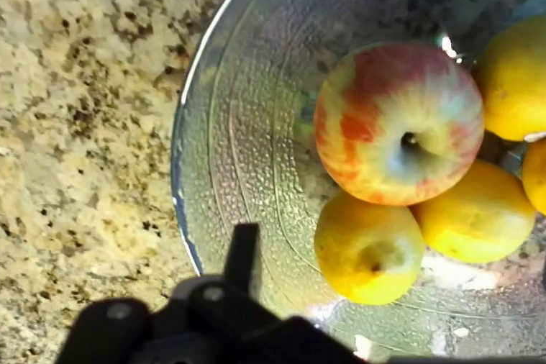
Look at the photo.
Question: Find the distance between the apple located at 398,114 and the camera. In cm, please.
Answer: 23.3 centimetres

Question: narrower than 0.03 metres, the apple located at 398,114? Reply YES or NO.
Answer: NO

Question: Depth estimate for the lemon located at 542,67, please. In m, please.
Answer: 0.241 metres

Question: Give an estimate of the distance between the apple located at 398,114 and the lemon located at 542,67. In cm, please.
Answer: 7.1 centimetres

